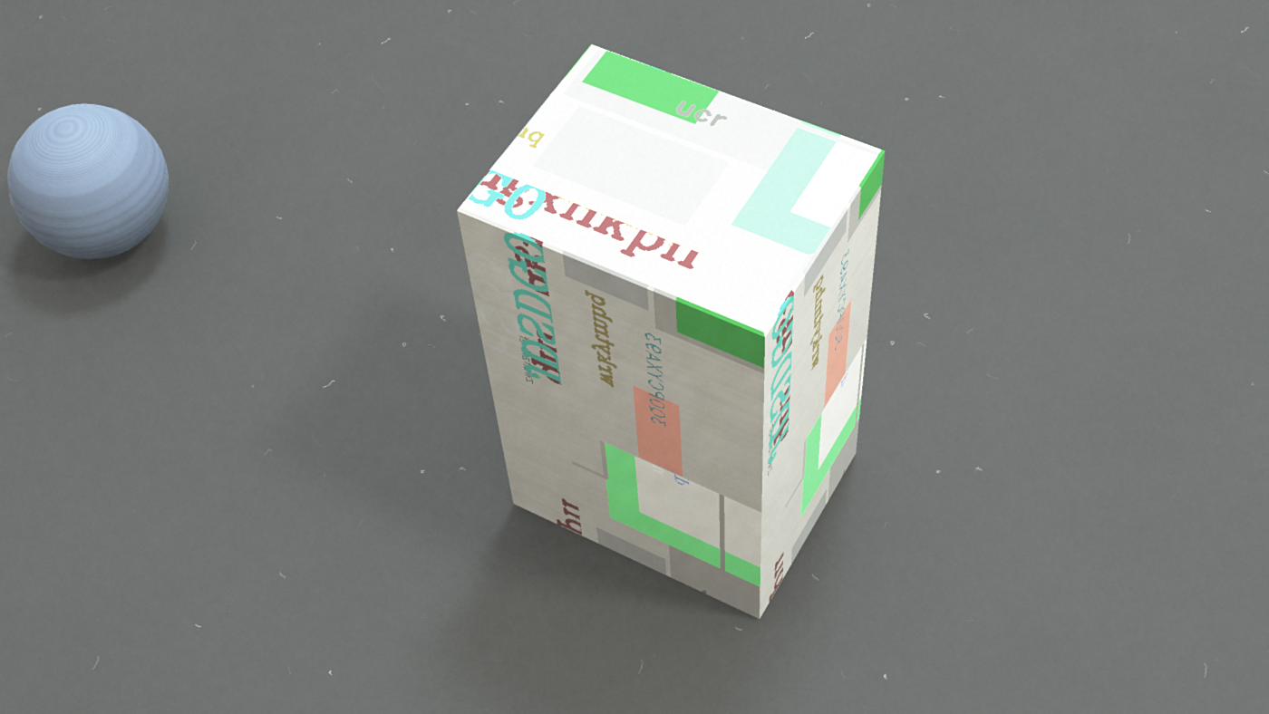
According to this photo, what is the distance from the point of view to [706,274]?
0.455 metres

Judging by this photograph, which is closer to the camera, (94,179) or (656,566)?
(656,566)

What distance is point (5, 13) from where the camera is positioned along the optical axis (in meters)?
0.751

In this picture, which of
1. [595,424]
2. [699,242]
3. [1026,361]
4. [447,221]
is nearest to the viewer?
[699,242]

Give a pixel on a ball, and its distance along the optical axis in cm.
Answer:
(88,181), 62.4 cm

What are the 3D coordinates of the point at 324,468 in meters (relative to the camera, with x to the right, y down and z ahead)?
(-0.106, 0.038, 0.605)

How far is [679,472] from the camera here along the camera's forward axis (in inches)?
20.38

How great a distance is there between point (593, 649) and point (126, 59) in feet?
1.109

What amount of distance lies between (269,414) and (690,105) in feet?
0.696

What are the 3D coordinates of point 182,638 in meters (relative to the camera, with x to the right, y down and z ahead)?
(-0.145, 0.090, 0.569)

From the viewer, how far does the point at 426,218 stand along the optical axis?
2.200 feet

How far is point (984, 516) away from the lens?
0.581 meters

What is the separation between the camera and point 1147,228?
2.136 ft

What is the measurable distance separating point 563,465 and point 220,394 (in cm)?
14.6

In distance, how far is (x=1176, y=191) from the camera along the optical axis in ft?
2.169

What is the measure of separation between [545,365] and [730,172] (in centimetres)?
8.1

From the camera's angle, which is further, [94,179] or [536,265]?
[94,179]

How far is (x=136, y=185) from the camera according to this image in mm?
634
